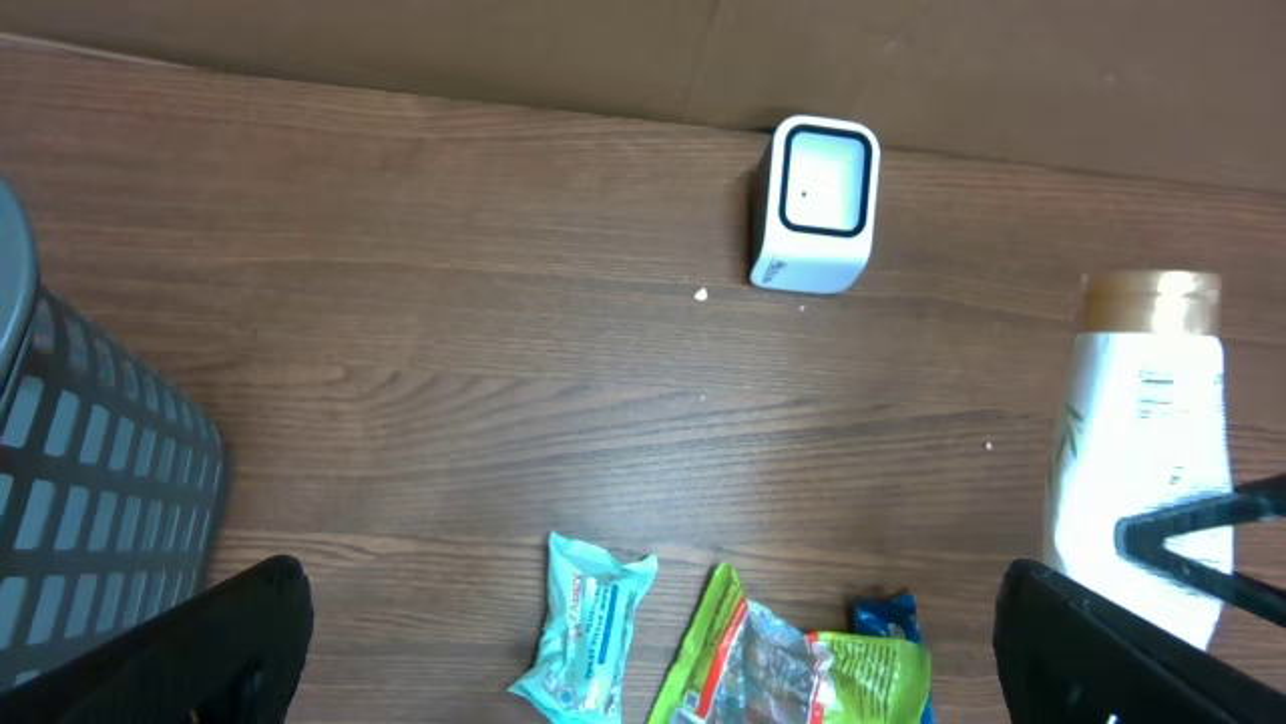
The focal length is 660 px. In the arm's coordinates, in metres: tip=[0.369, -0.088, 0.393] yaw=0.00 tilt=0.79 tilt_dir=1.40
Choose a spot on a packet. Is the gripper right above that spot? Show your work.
Packet: at (573, 682)
Spot straight below the gripper: (550, 581)
Offset right in the image ≈ 0.018 m
Offset up in the image ≈ -0.062 m
Image right, in the arm's axes = (cos(yaw), sin(yaw)) = (cos(0.00), sin(0.00)) = (1.000, 0.000)
Image up, in the arm's axes = (-sin(yaw), cos(yaw)) = (0.000, 1.000)
Move = offset right × image right + offset up × image up = 0.018 × (1.000, 0.000) + (-0.062) × (0.000, 1.000) = (0.018, -0.062) m
Target = tip + move = (0.369, -0.088) + (0.018, -0.062) = (0.387, -0.150) m
Length of the move = √(0.018² + (-0.062)²) = 0.065 m
Lined up (within 0.02 m)? 0.065 ≥ 0.02, so no
